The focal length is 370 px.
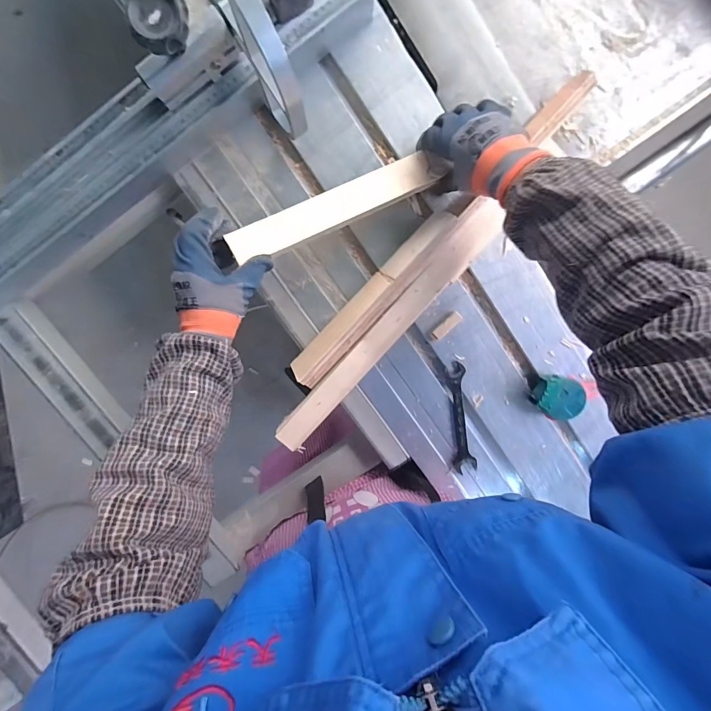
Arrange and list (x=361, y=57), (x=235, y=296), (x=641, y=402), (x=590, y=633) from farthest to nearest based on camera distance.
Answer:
(x=361, y=57)
(x=235, y=296)
(x=641, y=402)
(x=590, y=633)

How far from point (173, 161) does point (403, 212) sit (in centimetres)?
32.3

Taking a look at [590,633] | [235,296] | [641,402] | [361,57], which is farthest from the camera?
[361,57]

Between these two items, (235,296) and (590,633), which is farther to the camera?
(235,296)

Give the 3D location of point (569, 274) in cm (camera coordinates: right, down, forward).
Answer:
(19.5, -7.4, 33.3)

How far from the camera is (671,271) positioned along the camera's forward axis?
288 millimetres

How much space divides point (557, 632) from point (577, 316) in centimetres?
26.1

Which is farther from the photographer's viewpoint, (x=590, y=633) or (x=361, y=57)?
(x=361, y=57)

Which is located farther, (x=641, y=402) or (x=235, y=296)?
(x=235, y=296)

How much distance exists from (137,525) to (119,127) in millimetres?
450

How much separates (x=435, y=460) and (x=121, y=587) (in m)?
0.428

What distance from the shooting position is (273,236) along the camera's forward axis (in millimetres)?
424

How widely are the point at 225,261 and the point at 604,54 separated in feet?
1.865

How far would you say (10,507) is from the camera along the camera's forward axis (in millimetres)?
978

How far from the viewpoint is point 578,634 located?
0.537 ft

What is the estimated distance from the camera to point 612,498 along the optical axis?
261 mm

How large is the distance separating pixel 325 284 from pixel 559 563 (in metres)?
0.416

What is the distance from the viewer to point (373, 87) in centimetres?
48.5

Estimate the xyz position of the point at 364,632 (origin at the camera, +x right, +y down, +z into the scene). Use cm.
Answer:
(0.5, 14.6, 19.5)

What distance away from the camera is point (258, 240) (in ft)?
1.373

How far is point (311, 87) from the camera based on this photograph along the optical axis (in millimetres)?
487

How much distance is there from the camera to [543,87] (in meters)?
0.485

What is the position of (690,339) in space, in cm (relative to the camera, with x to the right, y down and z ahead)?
(23.8, -1.2, 26.2)
